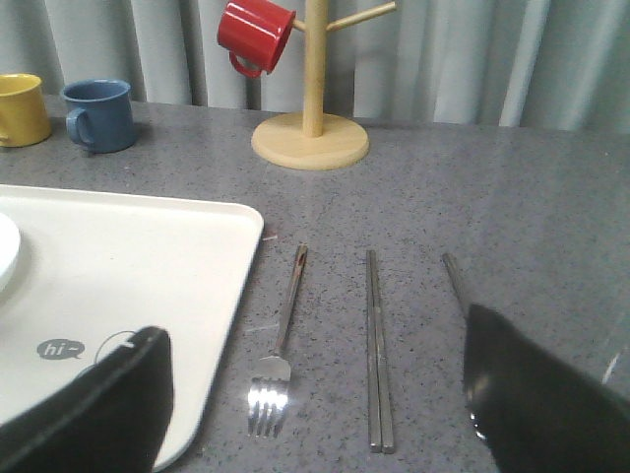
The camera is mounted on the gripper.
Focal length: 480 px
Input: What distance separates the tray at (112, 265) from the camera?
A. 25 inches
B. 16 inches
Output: B. 16 inches
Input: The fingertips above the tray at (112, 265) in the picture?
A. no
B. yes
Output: A. no
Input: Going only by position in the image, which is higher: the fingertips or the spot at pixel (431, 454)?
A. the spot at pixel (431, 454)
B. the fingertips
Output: B. the fingertips
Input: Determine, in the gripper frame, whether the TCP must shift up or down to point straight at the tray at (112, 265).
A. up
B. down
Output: B. down
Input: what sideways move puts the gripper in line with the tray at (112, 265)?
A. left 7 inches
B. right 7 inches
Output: A. left 7 inches
